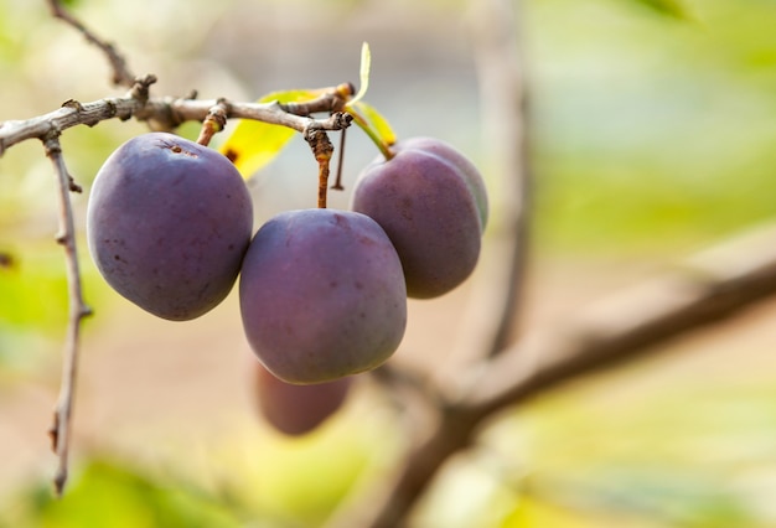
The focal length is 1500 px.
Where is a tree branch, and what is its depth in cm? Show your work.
Location: (73, 312)
Opposite edges: (53, 129), (61, 493)
Size in the image = √((61 − 53)² + (493 − 129)²) = 364 px
Actual size ≈ 8.1 cm
Depth = focal length × actual size ÷ size in the image = 1500 × 8.1 ÷ 364 = 33.4 cm
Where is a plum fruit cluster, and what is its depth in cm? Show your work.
Location: (288, 259)
Opposite edges: (87, 233), (466, 274)
Size in the image = √((466 − 87)² + (274 − 233)²) = 381 px
Actual size ≈ 9.4 cm
Depth = focal length × actual size ÷ size in the image = 1500 × 9.4 ÷ 381 = 37.0 cm
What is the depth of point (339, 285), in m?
0.366
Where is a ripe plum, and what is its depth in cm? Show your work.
Location: (321, 295)
Opposite edges: (315, 210), (329, 379)
Size in the image = √((329 − 315)² + (379 − 210)²) = 170 px
Actual size ≈ 4.2 cm
Depth = focal length × actual size ÷ size in the image = 1500 × 4.2 ÷ 170 = 37.1 cm
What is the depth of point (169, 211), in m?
0.364
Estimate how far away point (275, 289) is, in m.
0.365
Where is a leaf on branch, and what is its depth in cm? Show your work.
Location: (260, 136)
Opposite edges: (234, 165), (304, 89)
Size in the image = √((304 − 234)² + (165 − 89)²) = 103 px
Actual size ≈ 2.9 cm
Depth = focal length × actual size ÷ size in the image = 1500 × 2.9 ÷ 103 = 42.2 cm
